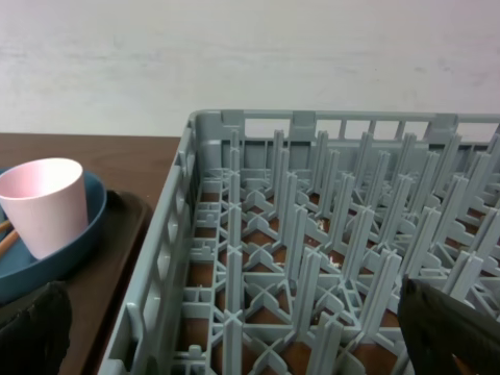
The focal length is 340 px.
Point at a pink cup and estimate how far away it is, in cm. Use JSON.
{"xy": [27, 202], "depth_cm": 28.1}
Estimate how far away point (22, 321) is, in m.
0.075
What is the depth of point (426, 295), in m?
0.083
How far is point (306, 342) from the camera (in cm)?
25.8
